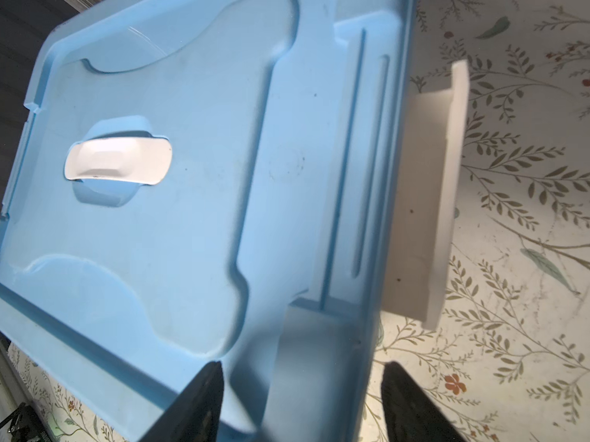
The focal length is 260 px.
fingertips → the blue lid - 0.049 m
